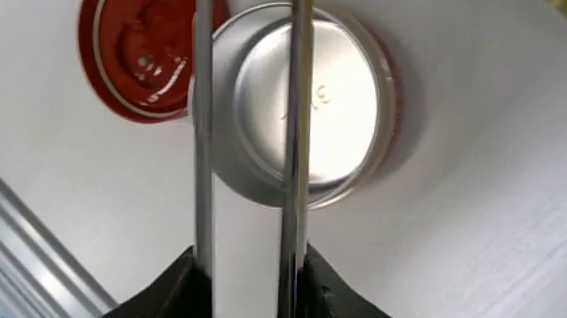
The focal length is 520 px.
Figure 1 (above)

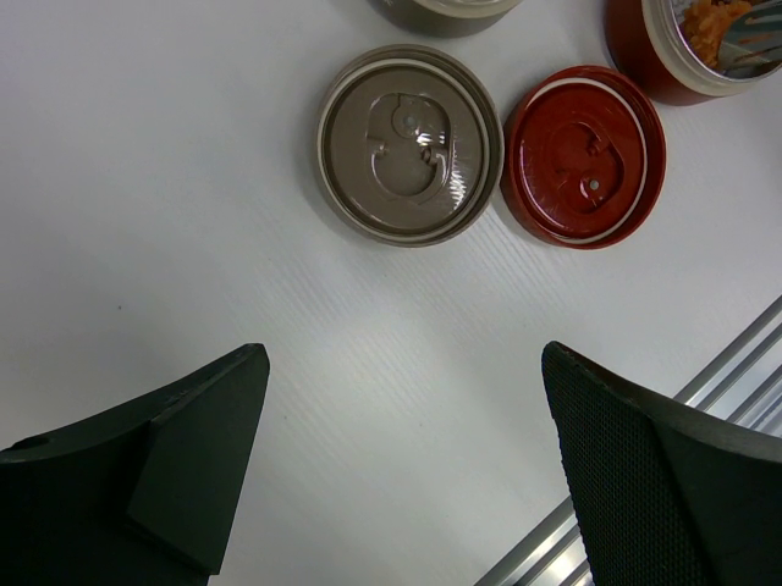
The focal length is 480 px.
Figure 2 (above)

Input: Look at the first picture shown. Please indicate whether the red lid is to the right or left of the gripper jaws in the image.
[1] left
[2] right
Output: 1
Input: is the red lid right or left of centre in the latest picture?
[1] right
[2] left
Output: 1
